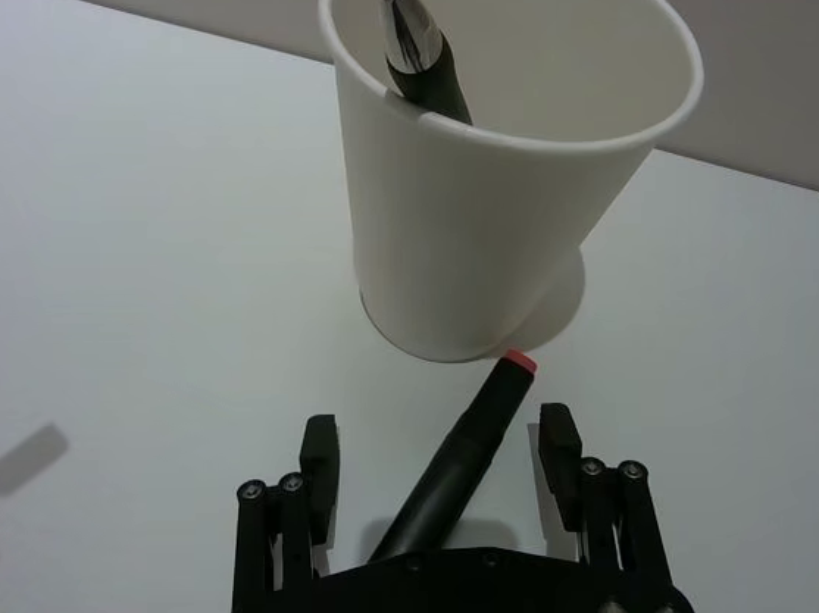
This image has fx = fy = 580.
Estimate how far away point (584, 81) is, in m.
0.171
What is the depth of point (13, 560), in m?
0.172
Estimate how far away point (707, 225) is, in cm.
27.2
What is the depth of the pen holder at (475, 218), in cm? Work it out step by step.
Actual size ≈ 8.4 cm
Opposite edges: (344, 159), (693, 108)
Size in the image = √((693 - 344)² + (159 - 108)²) = 353 px
Distance from the camera = focal length × actual size / size in the image = 580 × 8.4 / 353 = 13.8 cm
